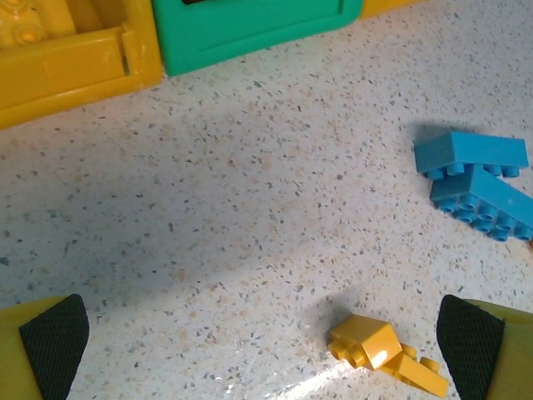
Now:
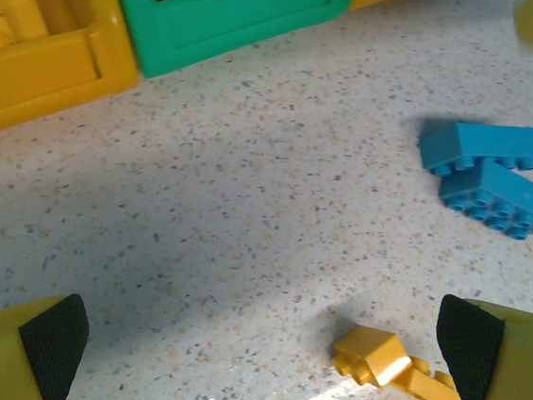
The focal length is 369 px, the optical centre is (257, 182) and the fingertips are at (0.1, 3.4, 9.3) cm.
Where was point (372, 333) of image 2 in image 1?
[366, 322]
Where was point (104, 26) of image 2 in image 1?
[136, 27]
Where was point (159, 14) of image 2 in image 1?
[187, 17]
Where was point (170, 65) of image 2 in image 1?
[192, 65]
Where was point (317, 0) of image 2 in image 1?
[329, 10]
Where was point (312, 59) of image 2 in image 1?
[320, 64]
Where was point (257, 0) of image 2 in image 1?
[275, 8]
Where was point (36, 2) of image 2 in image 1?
out of view
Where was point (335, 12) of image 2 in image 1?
[345, 22]
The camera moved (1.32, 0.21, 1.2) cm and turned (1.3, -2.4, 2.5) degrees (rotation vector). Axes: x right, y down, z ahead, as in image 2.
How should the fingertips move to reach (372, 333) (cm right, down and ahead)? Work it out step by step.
In image 1: (366, 322)
Lens distortion: small
Corrected for the turn = (366, 322) rotated by (-1.3, 2.4, -2.5) degrees = (390, 328)
Shift in x = 390 − 372 = 18 px
Pixels from centre = 390 − 257 = 133 px
Depth = (focal length × move right − pixels from centre × move ahead) ÷ shift = (369 × 1.32 − 133 × 1.2) ÷ 18 = (487.08 − 159.6) ÷ 18 = 327.48 ÷ 18 = 18.2 cm
Right of the camera = (x − centre x) × depth ÷ focal length = (372 − 257) × 18.2 ÷ 369 = 5.7 cm
Down from the camera = (y − centre y) × depth ÷ focal length = (333 − 182) × 18.2 ÷ 369 = 7.4 cm
From the fingertips = (right, down, depth) − fingertips = (5.7, 7.4, 18.2) − (0.1, 3.4, 9.3) = (5.6, 4.0, 8.9) cm
Between the fingers? no
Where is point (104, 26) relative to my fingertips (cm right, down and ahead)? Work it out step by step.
In image 1: (136, 27)
Lens distortion: small
Corrected for the turn = (136, 27) rotated by (-1.3, 2.4, -2.5) degrees = (148, 44)
Shift in x = 148 − 104 = 44 px
Pixels from centre = 148 − 257 = -109 px
Depth = (focal length × move right − pixels from centre × move ahead) ÷ shift = (369 × 1.32 − (-109) × 1.2) ÷ 44 = (487.08 − (-130.8)) ÷ 44 = 617.88 ÷ 44 = 14.0 cm
Right of the camera = (x − centre x) × depth ÷ focal length = (104 − 257) × 14.0 ÷ 369 = -5.8 cm
Down from the camera = (y − centre y) × depth ÷ focal length = (26 − 182) × 14.0 ÷ 369 = -5.9 cm
From the fingertips = (right, down, depth) − fingertips = (-5.8, -5.9, 14.0) − (0.1, 3.4, 9.3) = (-5.9, -9.3, 4.7) cm
Between the fingers? no
